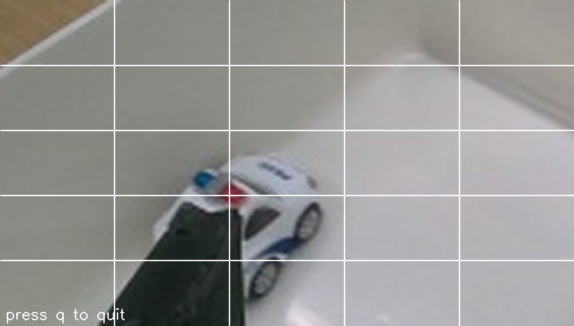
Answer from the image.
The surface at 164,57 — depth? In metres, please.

0.244 m

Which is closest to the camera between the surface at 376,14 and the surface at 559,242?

The surface at 559,242

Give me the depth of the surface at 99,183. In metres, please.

0.250 m

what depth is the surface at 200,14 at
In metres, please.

0.246 m

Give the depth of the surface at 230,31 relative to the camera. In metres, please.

0.256 m

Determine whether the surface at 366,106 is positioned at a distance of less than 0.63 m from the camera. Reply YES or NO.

YES

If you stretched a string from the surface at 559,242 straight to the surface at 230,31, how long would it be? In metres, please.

0.140 m

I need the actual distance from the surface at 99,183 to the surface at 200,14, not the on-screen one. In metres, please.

0.067 m

